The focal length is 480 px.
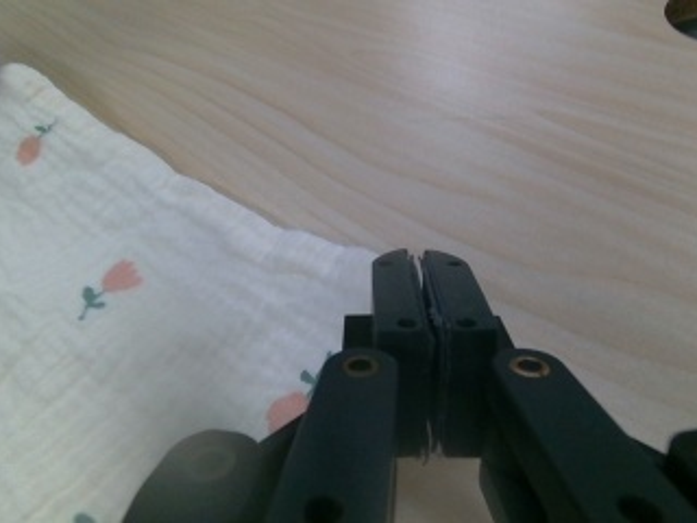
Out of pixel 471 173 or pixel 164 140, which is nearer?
pixel 471 173

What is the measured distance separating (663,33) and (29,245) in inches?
10.99

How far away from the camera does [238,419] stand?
14.0cm

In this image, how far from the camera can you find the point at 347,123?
20.1cm

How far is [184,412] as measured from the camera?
14.6cm

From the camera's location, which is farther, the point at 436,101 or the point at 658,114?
the point at 436,101

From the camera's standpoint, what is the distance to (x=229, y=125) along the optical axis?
0.716 feet

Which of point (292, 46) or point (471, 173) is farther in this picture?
point (292, 46)

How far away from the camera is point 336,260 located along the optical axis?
0.164 m

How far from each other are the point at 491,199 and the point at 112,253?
0.146 meters

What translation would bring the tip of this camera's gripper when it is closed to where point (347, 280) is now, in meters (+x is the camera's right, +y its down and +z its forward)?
(-0.015, 0.000, 0.047)

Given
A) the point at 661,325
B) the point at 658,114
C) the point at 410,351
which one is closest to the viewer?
the point at 410,351

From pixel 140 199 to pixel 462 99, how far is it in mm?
142

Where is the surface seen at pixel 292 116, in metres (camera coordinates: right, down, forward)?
(-0.024, -0.064, 0.212)

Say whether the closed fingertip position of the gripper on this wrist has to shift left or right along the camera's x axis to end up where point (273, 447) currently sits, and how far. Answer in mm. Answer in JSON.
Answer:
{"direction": "left", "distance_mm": 24}

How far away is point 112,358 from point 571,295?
0.150m

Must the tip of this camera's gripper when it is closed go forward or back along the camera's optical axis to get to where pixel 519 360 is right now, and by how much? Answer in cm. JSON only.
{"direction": "back", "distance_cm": 4.3}

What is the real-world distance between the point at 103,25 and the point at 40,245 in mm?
176

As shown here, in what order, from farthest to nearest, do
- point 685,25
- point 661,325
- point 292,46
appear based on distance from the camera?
point 292,46 → point 685,25 → point 661,325

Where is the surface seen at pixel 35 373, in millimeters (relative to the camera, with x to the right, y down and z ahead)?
(-107, 38, 167)

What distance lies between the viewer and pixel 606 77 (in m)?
0.183

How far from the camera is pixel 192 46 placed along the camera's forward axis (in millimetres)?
264

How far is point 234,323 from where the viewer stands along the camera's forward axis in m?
0.160

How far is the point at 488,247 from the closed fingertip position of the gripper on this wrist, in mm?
53

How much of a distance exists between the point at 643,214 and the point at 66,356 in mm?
199

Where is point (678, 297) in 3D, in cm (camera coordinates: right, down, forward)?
(9.4, 1.0, 12.9)

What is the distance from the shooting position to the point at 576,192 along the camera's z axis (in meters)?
0.156
